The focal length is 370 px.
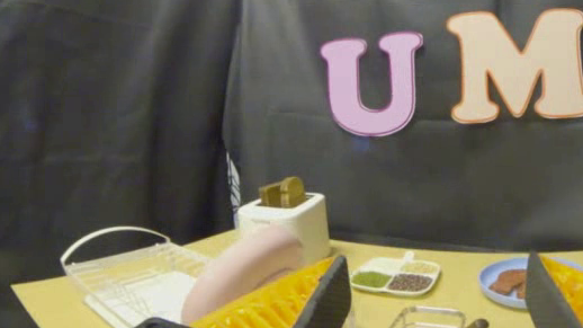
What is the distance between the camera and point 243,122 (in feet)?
3.825

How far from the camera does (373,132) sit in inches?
39.00

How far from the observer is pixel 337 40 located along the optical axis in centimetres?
102.7

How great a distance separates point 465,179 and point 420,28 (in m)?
0.478

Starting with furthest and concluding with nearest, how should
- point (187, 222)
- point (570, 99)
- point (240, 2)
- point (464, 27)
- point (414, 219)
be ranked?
point (240, 2)
point (187, 222)
point (414, 219)
point (464, 27)
point (570, 99)

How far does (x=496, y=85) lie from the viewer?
768mm

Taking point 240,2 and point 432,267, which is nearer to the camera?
point 432,267

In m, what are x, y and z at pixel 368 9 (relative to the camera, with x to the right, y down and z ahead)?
(0.193, -0.503, 0.956)

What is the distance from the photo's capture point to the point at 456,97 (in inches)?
32.90

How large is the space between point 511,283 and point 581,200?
0.358m

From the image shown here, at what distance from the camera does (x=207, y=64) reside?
3.654 ft

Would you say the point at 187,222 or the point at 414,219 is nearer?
the point at 414,219

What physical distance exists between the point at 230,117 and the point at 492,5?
2.845ft

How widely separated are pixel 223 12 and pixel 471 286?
1131mm

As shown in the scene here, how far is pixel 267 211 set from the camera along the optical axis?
2.315 feet

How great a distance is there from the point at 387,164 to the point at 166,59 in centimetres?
72.5

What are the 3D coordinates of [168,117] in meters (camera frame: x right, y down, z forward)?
(-0.369, -0.132, 1.025)

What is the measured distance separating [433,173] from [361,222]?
0.918ft

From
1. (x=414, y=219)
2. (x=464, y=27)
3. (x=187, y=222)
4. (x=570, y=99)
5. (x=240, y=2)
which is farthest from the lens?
(x=240, y=2)

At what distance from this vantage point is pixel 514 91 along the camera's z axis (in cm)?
74.1

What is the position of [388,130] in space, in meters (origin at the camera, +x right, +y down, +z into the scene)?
(0.261, -0.104, 0.961)

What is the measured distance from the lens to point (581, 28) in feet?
2.010

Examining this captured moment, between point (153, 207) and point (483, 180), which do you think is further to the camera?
point (153, 207)
